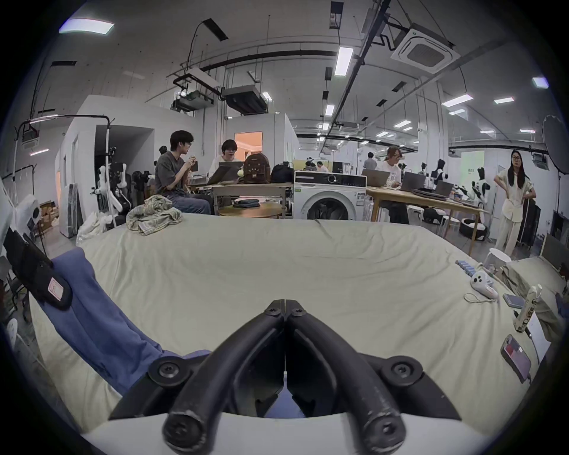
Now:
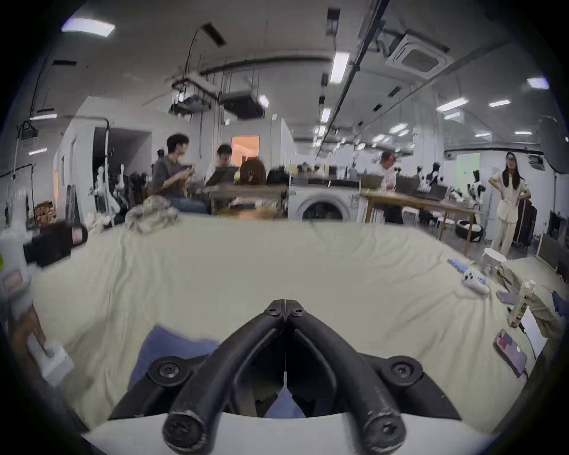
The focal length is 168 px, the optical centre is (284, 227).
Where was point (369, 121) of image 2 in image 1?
[374, 117]
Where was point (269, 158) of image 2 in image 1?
[273, 154]
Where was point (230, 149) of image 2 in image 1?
[234, 145]
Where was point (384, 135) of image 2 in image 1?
[388, 131]
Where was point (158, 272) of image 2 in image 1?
[159, 275]
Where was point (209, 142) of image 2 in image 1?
[212, 138]
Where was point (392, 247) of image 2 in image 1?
[400, 247]
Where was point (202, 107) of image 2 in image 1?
[205, 103]
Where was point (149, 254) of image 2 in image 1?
[150, 256]
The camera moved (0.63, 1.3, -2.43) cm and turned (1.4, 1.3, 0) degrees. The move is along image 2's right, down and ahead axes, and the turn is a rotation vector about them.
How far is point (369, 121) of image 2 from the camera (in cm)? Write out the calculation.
In image 1: (374, 117)
Lens distortion: too large to triangulate
Depth ≈ 617.4 cm
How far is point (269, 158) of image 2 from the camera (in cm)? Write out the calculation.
In image 1: (273, 154)
Lens distortion: small
Corrected for the turn = (273, 154) rotated by (-1.4, -1.3, 0) degrees = (269, 159)
Parallax in y = 159 - 158 = 1 px, too small to triangulate
Depth ≈ 584.6 cm
